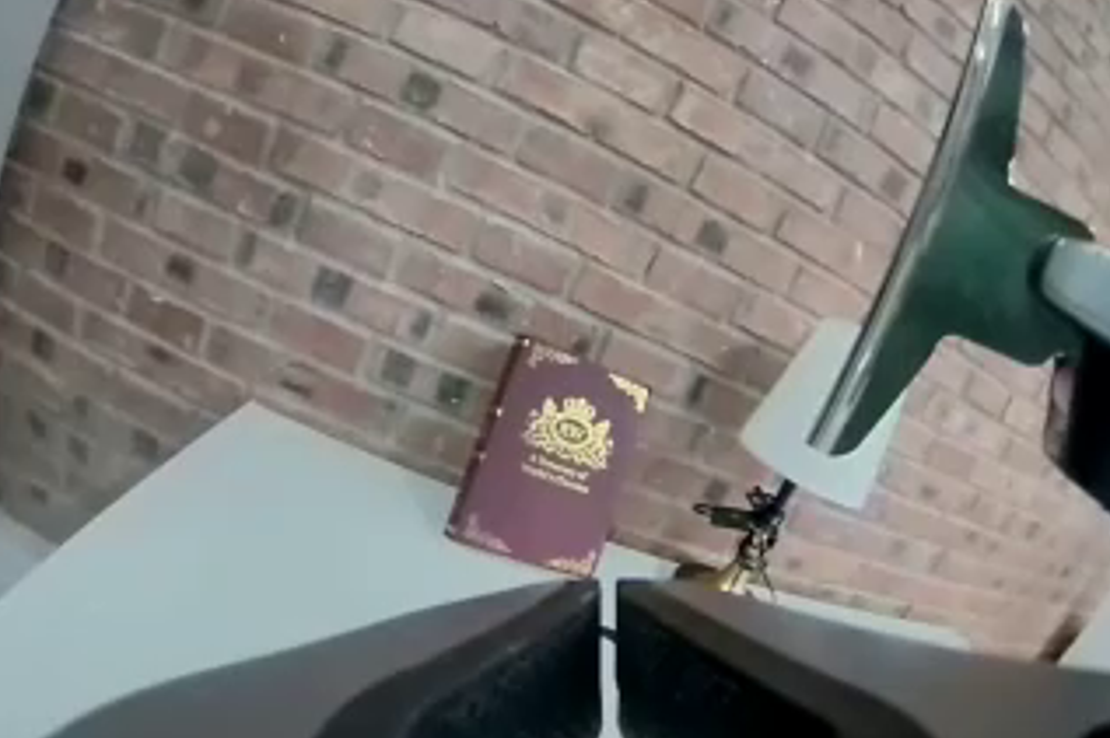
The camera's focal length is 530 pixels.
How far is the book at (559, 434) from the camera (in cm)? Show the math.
Physical size ≈ 21.5 cm
Edges: (518, 557), (584, 361)
Size in the image = √((584 − 518)² + (557 − 361)²) = 207 px
Depth = focal length × physical size ÷ size in the image = 530 × 21.5 ÷ 207 = 55.0 cm
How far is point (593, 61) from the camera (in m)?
0.543
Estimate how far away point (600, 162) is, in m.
0.568
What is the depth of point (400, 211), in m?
0.546
